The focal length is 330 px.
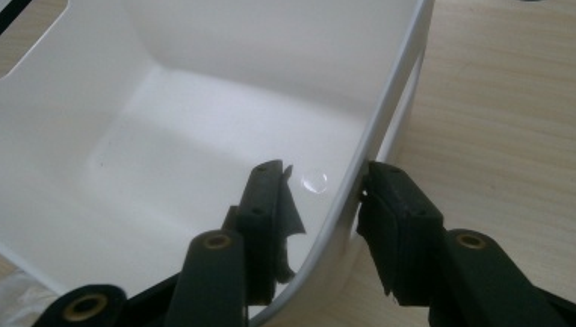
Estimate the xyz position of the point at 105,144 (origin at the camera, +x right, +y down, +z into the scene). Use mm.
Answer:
(-159, -16, 288)

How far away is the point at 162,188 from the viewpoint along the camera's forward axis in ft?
0.861

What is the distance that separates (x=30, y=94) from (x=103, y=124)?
0.184ft

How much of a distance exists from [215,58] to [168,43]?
49mm

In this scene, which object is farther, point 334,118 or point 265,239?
point 334,118

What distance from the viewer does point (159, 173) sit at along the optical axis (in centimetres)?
26.9

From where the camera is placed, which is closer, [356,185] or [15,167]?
[356,185]

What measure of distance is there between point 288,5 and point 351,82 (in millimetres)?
69

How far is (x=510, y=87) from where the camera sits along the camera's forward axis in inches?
9.30

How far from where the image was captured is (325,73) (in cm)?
24.6

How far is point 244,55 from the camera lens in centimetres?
26.7

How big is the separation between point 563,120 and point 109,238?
0.326 m

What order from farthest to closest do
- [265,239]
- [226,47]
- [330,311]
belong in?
[226,47] > [330,311] > [265,239]

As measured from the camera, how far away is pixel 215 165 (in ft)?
0.854

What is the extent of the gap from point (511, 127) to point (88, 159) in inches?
13.00

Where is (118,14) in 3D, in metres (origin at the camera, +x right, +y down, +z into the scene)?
(-0.143, -0.126, 0.281)

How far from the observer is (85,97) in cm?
27.8

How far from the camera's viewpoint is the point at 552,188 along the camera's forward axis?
7.94 inches

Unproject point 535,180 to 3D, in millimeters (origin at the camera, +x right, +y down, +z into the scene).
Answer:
(160, 11, 206)

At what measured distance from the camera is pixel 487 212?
0.205m

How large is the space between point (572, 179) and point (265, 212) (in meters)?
0.224

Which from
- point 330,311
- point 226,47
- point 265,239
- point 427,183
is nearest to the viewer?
point 265,239
